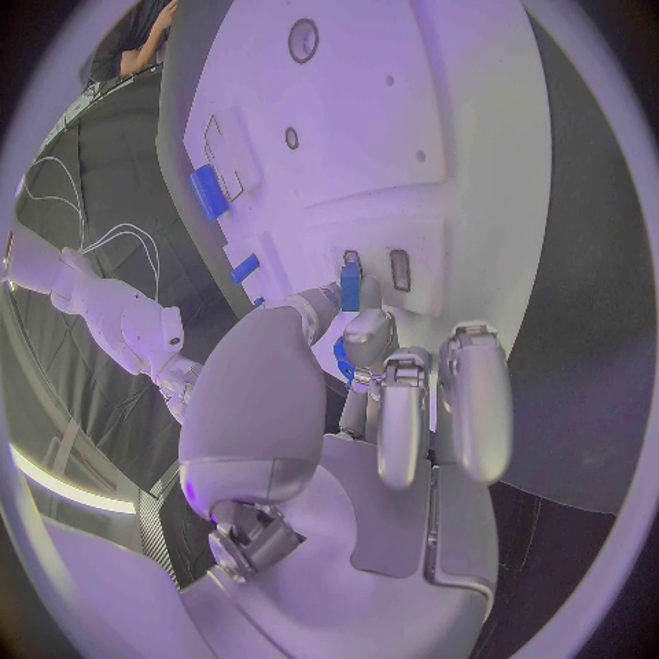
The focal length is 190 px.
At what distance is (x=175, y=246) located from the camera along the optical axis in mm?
772

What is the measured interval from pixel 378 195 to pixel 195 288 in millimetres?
1173

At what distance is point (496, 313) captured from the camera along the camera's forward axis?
0.279 feet

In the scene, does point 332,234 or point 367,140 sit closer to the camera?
point 367,140

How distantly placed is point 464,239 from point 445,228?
0.011 metres

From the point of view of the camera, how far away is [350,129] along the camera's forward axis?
0.248 feet

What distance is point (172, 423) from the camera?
34.30 inches

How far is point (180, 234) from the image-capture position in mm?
784

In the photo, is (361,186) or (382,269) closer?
(361,186)

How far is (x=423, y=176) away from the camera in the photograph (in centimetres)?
6.9

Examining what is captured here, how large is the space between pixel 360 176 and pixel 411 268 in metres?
0.052

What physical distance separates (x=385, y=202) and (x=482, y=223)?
5.4cm

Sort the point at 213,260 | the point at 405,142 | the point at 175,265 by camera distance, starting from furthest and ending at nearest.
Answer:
the point at 175,265 → the point at 213,260 → the point at 405,142

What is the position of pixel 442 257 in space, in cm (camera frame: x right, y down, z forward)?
(5.9, -3.2, 8.8)

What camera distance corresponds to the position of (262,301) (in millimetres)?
284

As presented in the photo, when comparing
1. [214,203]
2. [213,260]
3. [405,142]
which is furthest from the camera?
[213,260]

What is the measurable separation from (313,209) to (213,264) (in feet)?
1.595

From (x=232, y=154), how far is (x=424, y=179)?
158mm

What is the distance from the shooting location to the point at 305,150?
98 millimetres

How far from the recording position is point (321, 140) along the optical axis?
0.289 feet

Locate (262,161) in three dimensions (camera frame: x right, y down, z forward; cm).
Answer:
(-6.1, -11.8, 13.0)

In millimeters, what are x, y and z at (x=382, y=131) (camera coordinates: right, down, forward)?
(23, -76, 68)

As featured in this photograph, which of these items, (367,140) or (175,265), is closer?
(367,140)
